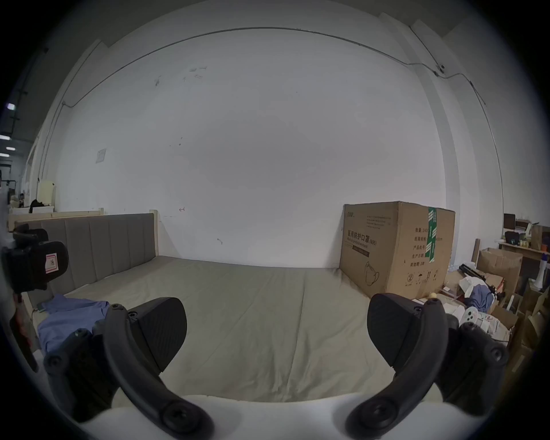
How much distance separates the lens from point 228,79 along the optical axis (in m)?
1.092

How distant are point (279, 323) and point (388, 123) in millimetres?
1749

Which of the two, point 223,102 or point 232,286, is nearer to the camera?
point 232,286

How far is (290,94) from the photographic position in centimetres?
110.9

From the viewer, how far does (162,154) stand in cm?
113.2

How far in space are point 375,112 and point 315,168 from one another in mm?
881

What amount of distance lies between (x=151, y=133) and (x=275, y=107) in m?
1.175

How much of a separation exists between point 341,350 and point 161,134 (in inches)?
73.48

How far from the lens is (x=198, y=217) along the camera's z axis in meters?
1.170

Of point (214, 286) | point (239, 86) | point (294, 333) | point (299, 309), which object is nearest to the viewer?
point (294, 333)

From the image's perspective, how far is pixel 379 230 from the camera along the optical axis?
2.317 feet

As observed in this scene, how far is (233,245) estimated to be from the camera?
46.64 inches

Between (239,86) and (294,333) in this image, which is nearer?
(294,333)

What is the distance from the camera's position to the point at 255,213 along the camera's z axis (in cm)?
117.1

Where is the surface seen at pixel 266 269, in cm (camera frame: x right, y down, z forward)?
(-5.7, 34.3, 111.4)

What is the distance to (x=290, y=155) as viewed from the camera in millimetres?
1145

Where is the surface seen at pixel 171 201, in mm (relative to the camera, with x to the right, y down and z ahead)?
(-843, -154, 1159)

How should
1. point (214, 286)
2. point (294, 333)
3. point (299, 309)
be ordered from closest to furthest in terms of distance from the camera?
1. point (294, 333)
2. point (299, 309)
3. point (214, 286)

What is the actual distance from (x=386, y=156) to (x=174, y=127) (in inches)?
74.01

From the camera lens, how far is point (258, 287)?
0.819m

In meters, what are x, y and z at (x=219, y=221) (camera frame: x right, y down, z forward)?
(-0.408, 0.005, 1.173)

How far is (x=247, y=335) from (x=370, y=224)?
795 mm

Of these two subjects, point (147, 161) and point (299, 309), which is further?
point (147, 161)
